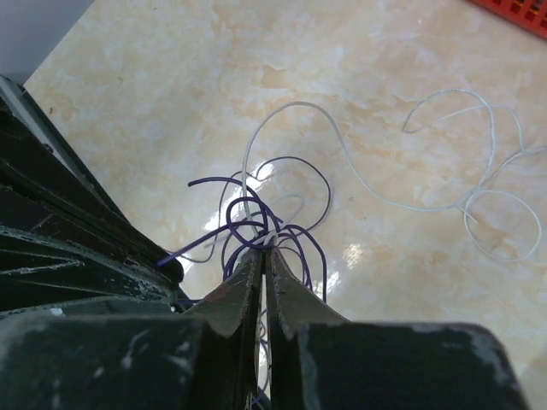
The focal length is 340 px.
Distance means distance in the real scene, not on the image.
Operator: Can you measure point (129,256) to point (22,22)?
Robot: approximately 587 mm
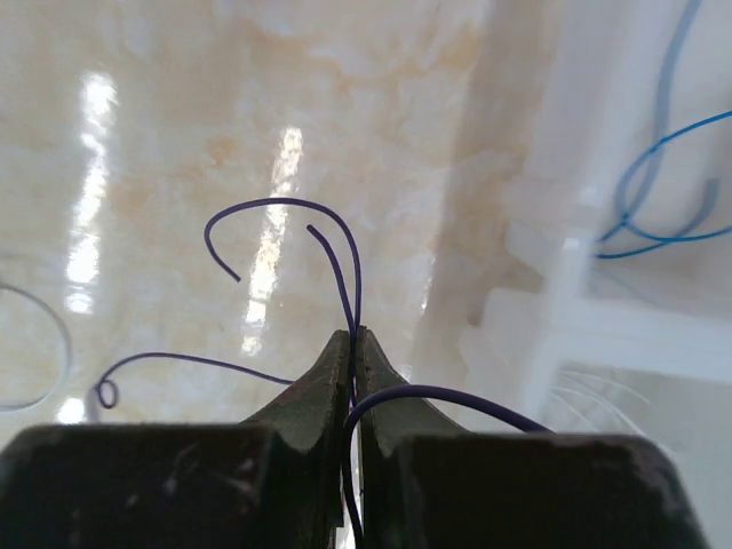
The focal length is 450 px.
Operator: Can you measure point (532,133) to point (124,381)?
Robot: approximately 233 mm
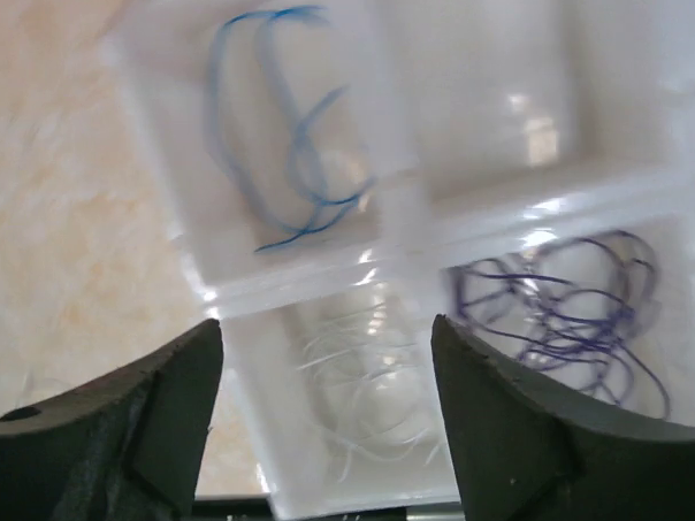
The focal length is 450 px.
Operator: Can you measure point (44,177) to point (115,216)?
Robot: approximately 63 mm
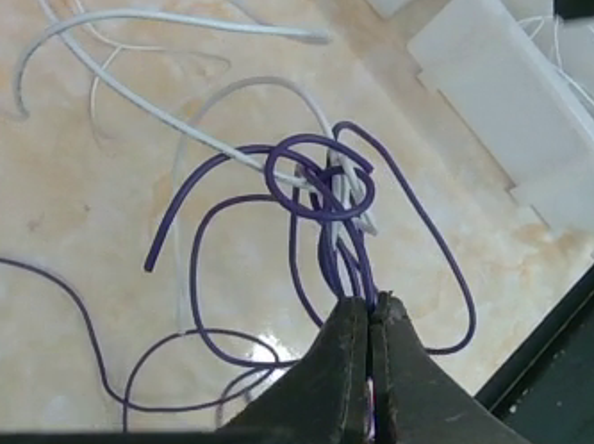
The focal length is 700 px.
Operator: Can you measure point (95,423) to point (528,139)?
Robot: approximately 268 mm
